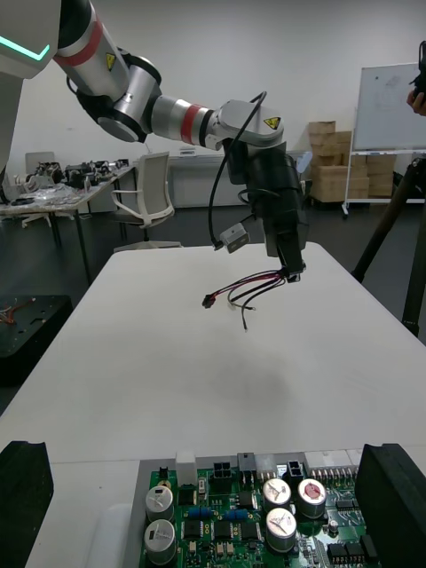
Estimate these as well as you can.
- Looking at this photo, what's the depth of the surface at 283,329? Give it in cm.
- 70.4cm
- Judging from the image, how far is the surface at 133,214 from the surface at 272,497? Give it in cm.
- 292.8cm
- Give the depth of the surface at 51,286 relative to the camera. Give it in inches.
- 109.0in
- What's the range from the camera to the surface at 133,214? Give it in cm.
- 297.2cm
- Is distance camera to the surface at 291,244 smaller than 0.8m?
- Yes
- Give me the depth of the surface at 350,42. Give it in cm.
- 444.3cm
